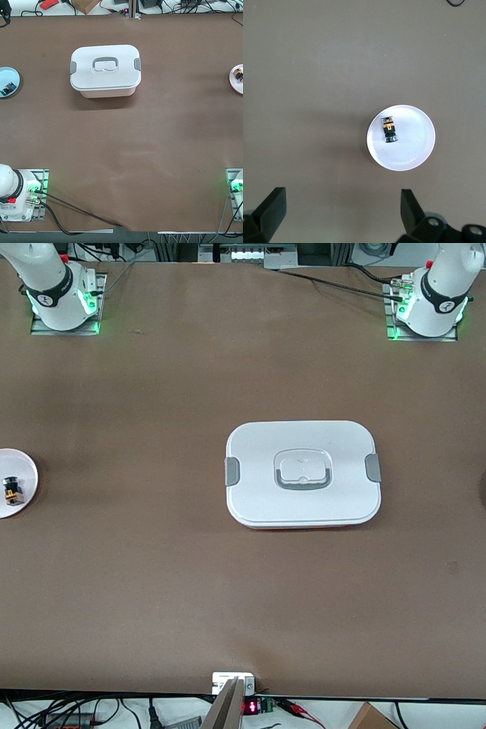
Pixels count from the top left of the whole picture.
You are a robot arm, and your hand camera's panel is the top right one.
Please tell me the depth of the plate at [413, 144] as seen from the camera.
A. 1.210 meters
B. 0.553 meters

B. 0.553 meters

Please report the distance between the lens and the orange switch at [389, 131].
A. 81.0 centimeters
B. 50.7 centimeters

B. 50.7 centimeters

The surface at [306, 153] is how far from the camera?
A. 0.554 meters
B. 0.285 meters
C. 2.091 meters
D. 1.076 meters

A. 0.554 meters

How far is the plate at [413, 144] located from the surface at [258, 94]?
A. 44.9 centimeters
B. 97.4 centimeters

A. 44.9 centimeters

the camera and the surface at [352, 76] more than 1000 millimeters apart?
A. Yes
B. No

B. No

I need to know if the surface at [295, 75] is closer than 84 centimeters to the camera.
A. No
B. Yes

B. Yes

